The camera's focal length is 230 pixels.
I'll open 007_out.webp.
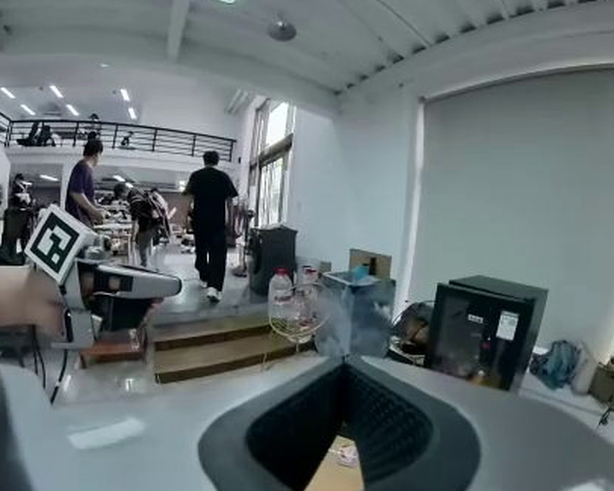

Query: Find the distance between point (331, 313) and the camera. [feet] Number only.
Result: 6.4
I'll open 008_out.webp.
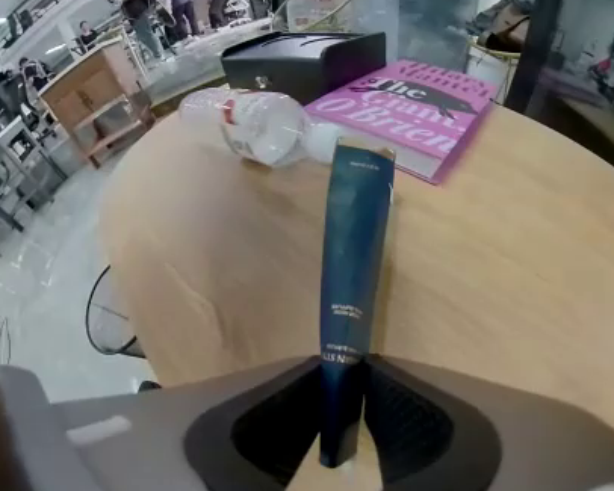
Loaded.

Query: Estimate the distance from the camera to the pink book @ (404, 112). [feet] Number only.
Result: 0.7
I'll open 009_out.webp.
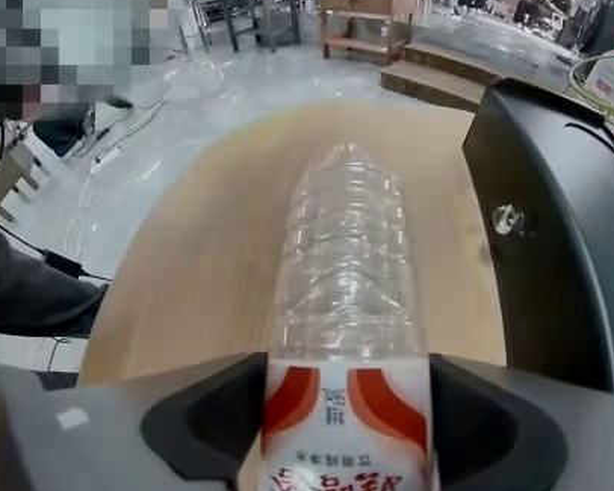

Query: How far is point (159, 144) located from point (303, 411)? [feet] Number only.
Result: 5.2
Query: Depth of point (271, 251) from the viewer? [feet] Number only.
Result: 0.6
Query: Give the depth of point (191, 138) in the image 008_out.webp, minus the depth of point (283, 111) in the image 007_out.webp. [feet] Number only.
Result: -15.3
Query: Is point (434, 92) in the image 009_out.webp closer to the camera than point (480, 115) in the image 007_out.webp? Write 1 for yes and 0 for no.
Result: 1
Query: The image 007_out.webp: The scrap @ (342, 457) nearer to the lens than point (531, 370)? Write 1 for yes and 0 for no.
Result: 1
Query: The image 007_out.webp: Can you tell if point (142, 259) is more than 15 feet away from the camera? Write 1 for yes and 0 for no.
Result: 0
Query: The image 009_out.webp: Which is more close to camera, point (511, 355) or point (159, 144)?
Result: point (511, 355)
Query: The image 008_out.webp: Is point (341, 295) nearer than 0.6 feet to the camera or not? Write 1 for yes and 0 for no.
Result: 1
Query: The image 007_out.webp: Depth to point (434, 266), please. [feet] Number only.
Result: 6.0
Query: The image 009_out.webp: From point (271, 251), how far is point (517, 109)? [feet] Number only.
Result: 0.7
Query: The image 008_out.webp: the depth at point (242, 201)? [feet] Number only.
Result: 0.7
